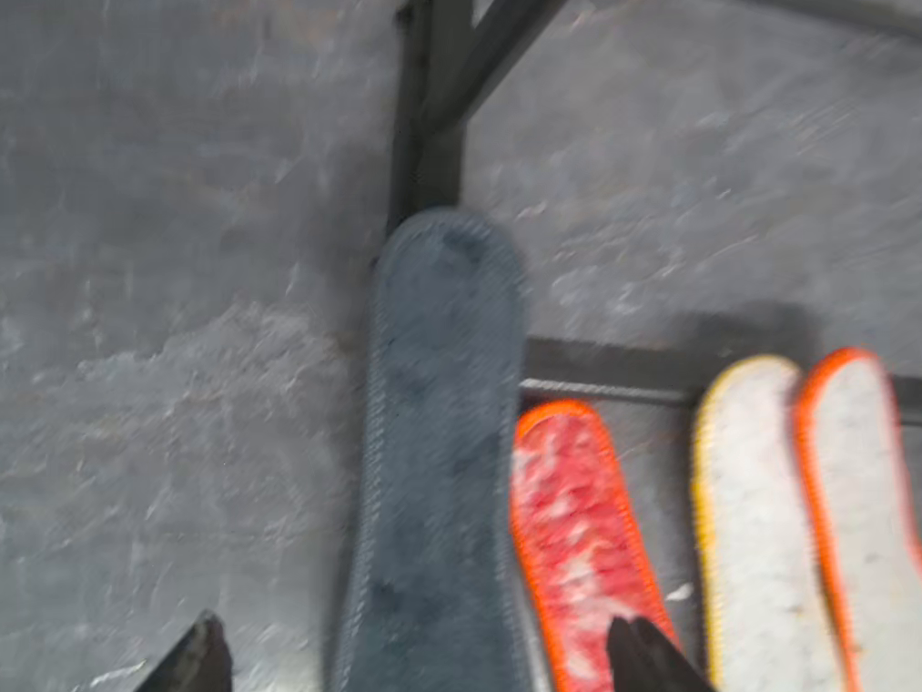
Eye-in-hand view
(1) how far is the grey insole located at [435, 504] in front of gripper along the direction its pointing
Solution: 0.104 m along the approach axis.
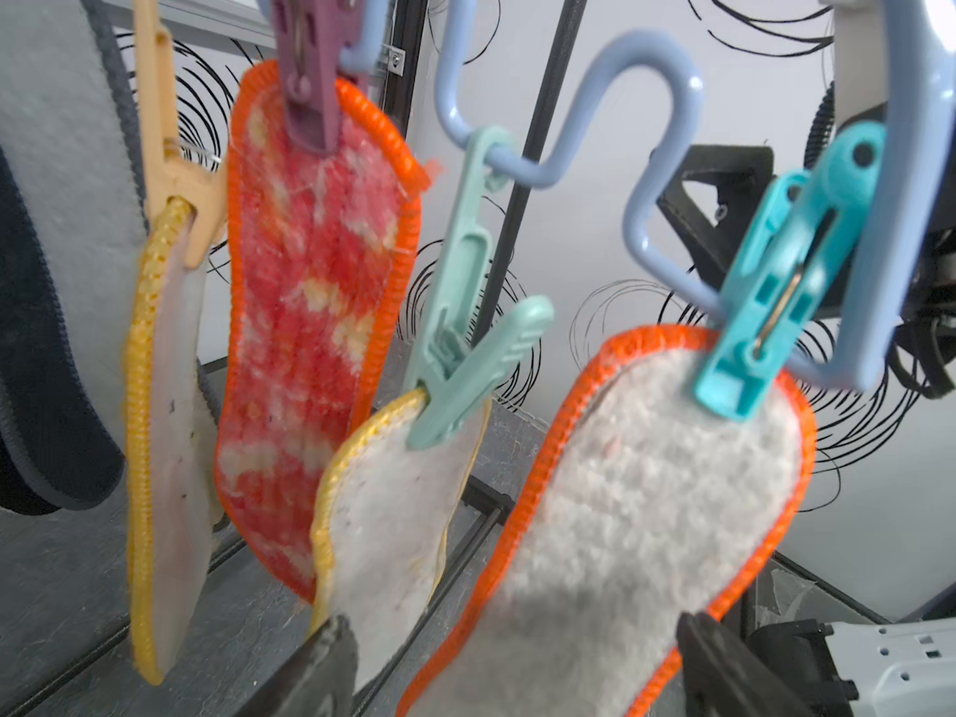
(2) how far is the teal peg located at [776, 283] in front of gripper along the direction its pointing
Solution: 0.024 m along the approach axis.
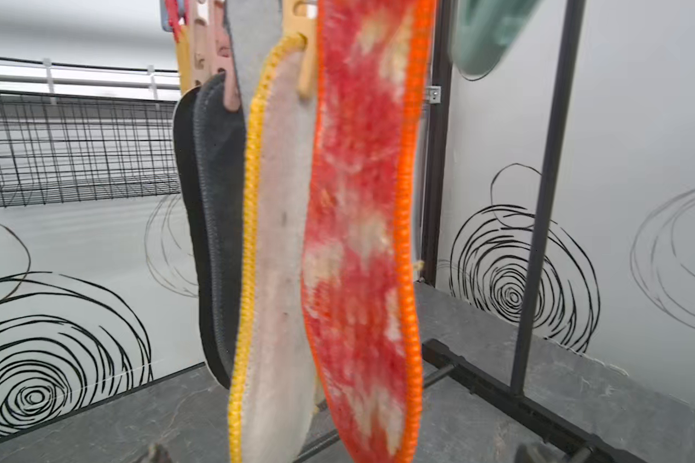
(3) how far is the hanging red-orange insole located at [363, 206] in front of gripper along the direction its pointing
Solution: 0.077 m along the approach axis.
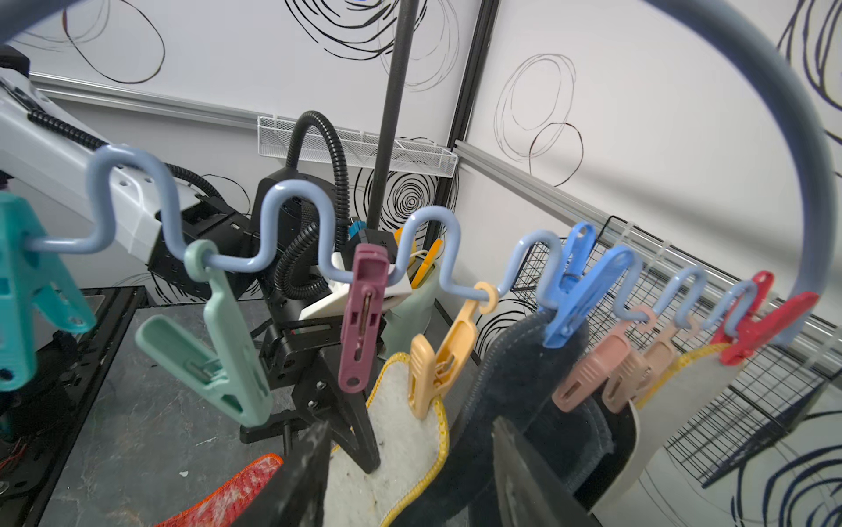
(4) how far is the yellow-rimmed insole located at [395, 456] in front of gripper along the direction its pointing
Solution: 0.047 m along the approach axis.
